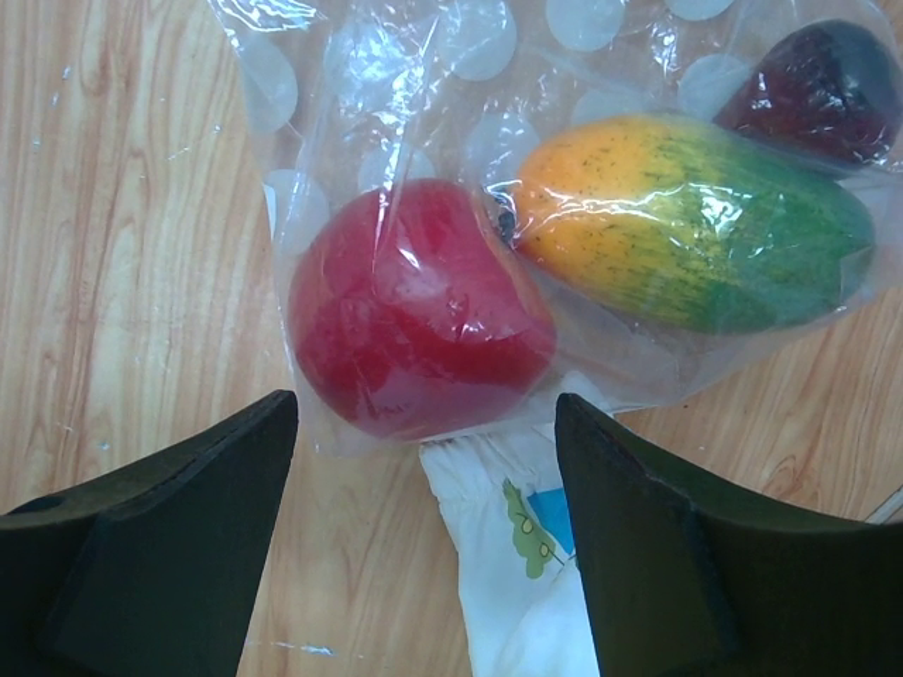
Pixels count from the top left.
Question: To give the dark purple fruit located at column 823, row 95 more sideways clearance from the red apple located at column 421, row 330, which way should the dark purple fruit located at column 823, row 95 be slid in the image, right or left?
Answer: right

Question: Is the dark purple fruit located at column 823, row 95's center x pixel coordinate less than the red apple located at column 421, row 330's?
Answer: no

